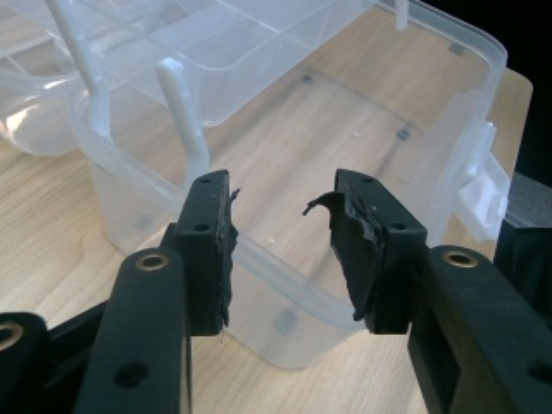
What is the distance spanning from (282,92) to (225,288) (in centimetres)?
33.8

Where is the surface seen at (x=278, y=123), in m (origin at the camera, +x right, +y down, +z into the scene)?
(0.002, -0.080, 0.361)

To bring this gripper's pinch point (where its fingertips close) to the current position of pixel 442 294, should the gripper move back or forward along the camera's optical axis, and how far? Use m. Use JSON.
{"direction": "back", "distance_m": 0.039}

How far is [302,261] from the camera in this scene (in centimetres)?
27.5

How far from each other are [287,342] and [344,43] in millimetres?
415

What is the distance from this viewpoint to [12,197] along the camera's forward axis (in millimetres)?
247

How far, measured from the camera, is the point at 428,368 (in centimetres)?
7.3

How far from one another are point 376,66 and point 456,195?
0.31 m

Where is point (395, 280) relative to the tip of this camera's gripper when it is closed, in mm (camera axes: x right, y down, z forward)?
(28, 21, -23)

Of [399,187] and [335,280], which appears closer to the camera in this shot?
[335,280]

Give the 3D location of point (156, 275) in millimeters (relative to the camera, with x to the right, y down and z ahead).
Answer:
(-23, 13, 70)

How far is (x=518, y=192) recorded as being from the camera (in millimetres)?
1524

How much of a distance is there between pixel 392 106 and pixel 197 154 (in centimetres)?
33.2

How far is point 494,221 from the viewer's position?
0.816ft

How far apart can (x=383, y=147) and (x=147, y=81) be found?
0.28m

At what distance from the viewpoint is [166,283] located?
6.7 centimetres

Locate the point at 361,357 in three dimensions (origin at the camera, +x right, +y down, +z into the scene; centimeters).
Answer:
(5.4, 9.7, 24.3)

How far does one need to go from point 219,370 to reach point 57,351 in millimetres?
169

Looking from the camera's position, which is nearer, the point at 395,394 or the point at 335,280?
the point at 395,394

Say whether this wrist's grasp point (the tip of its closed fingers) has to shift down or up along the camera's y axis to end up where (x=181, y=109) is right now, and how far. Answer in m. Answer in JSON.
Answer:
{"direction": "up", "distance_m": 0.033}

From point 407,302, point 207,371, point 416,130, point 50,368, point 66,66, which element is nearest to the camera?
point 50,368

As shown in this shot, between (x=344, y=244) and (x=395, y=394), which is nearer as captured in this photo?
(x=344, y=244)

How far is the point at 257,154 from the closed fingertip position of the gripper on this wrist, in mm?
226

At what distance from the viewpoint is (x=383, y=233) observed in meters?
0.08

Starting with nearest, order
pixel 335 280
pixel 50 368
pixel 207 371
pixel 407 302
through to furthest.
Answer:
1. pixel 50 368
2. pixel 407 302
3. pixel 207 371
4. pixel 335 280

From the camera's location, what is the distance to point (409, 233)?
0.268ft

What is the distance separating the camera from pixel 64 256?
232mm
